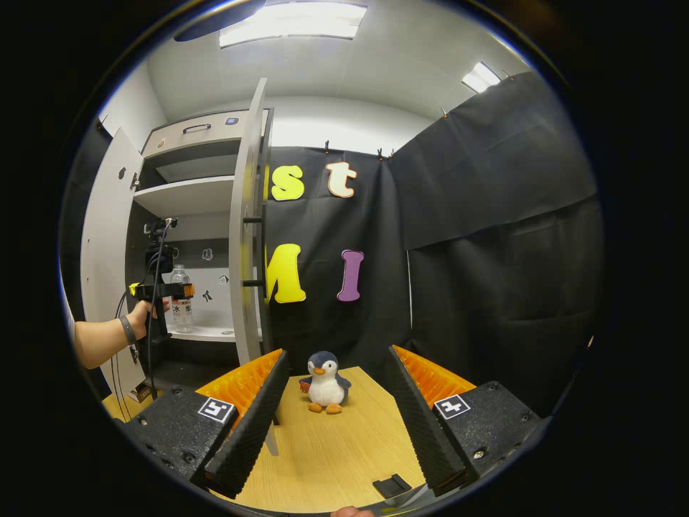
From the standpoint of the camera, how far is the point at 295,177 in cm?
114.4

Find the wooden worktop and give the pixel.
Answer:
[337, 452]

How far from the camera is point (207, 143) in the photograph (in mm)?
484

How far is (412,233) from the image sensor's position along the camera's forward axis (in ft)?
4.118

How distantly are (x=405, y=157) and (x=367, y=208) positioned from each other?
499 mm

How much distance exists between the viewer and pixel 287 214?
1111 millimetres

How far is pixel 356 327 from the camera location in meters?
1.192

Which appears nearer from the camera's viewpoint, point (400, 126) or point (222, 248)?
point (222, 248)

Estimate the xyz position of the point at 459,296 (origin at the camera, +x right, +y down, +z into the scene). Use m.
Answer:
(0.602, 0.211, 0.991)

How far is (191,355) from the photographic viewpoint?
0.625 metres

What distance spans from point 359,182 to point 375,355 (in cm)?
122.2

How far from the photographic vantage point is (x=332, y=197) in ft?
4.020

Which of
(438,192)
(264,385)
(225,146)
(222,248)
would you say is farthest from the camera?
(438,192)

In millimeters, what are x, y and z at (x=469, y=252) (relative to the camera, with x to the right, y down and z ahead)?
(617, -48, 933)

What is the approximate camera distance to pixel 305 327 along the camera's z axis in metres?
1.088

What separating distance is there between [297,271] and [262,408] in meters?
1.056

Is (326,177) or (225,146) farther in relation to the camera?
(326,177)

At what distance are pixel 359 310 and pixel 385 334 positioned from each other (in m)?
0.256
